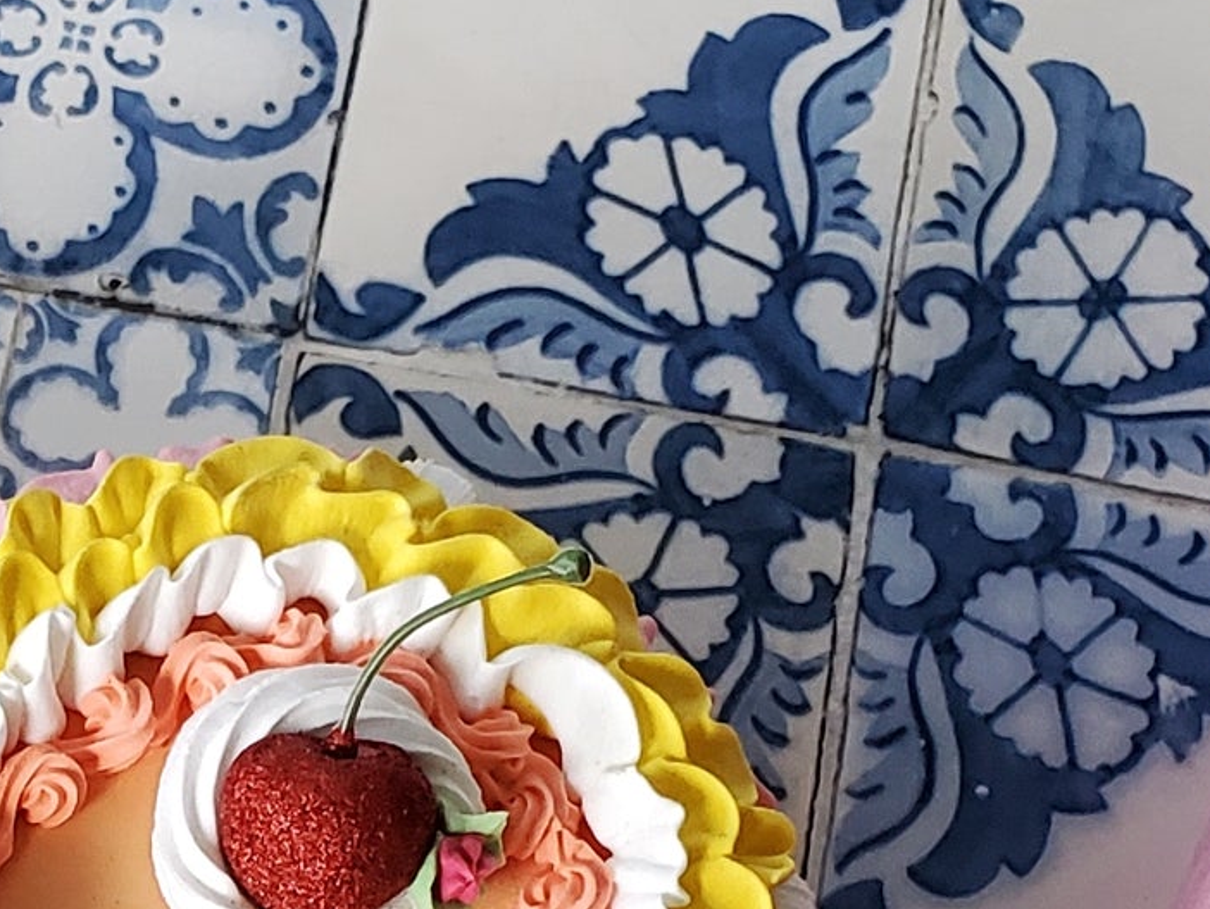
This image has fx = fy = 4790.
Question: Estimate how far from the lens the glittery red cherry near 345,796 is.
Answer: Roughly 54.1 cm

Question: What's the z-distance of point 207,525 from the camera?
Answer: Roughly 56.9 cm

Question: Range to point 817,449?
Answer: Roughly 67.7 cm

Question: What is the true 3D distance from point 207,525 to the glittery red cherry near 345,796?
Answer: Roughly 4.5 cm

Question: What's the distance from my viewpoint to point 340,268?
Answer: Roughly 68.4 cm

Question: Please report the distance between the lens and point 388,209.
Answer: Roughly 68.7 cm

Question: how far apart point 817,449 and point 388,209
Answer: Roughly 7.0 cm

